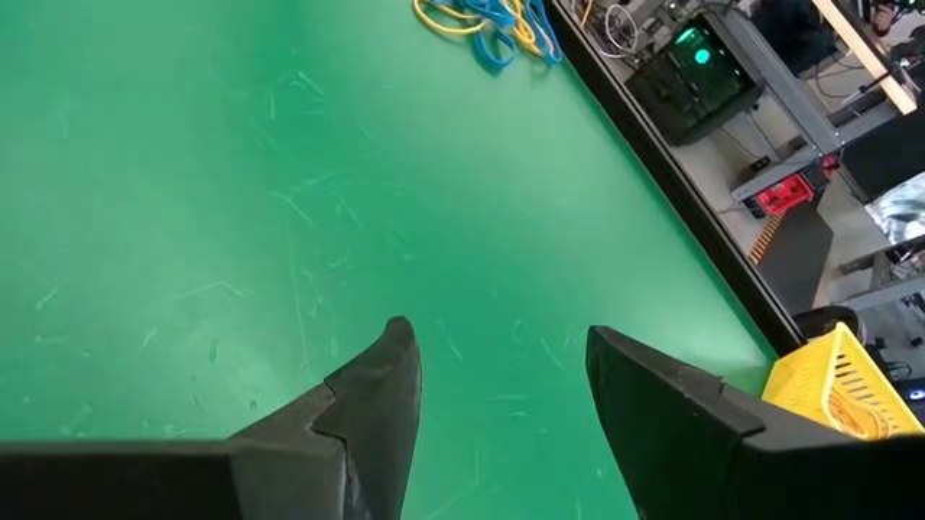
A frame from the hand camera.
**How should I move, left or right, to get my gripper in line with the yellow basket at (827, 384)?**
Relative to the gripper, the yellow basket is on the right.

**Quick one: depth of the yellow basket?**
The yellow basket lies at roughly 28.7 cm from the camera.

**How far is the yellow basket displaced vertically from the end effector's aim, in the end effector frame?**
From the hand camera's perspective, the yellow basket is offset from the gripper centerline by 11.7 cm down.

